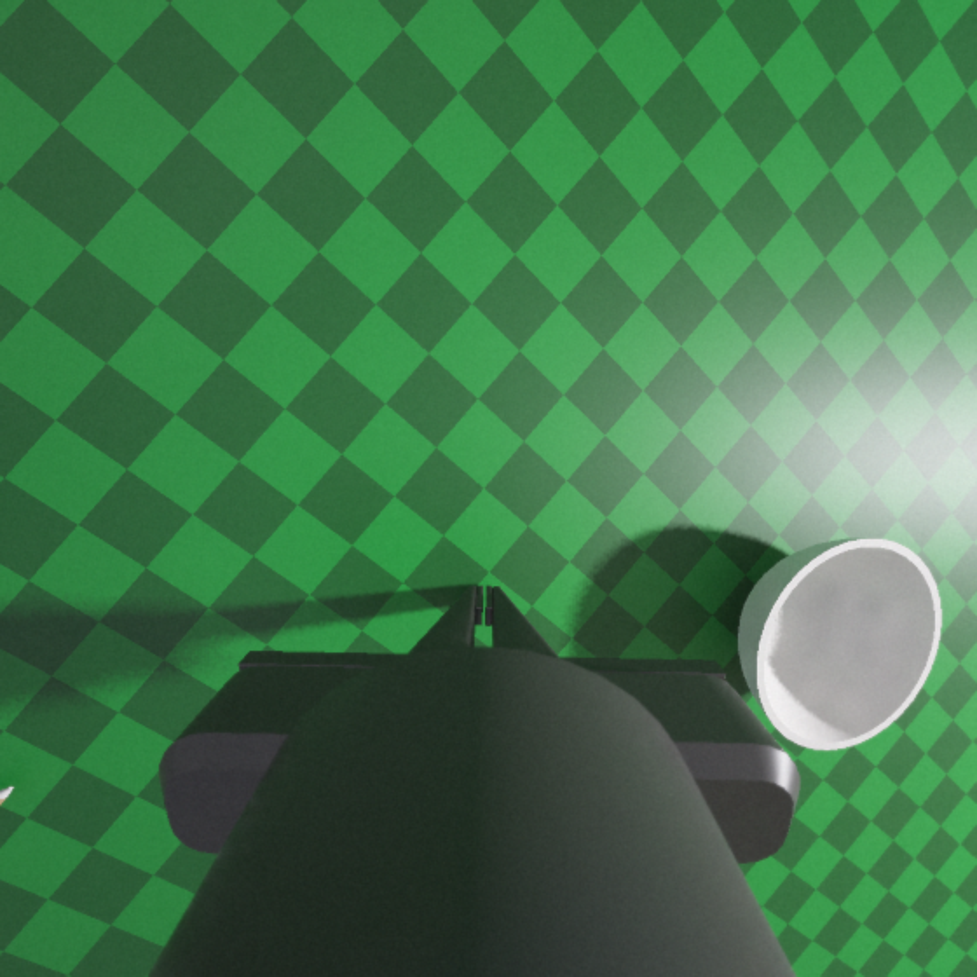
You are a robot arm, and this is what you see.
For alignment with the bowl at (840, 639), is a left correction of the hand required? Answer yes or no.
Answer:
no
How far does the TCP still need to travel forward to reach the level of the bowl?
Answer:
0.023m
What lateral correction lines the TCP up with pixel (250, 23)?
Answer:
left: 0.067m
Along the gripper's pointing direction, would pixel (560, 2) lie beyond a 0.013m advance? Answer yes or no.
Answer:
yes
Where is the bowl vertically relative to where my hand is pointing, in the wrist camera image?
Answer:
down: 0.034m
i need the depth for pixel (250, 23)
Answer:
0.121m
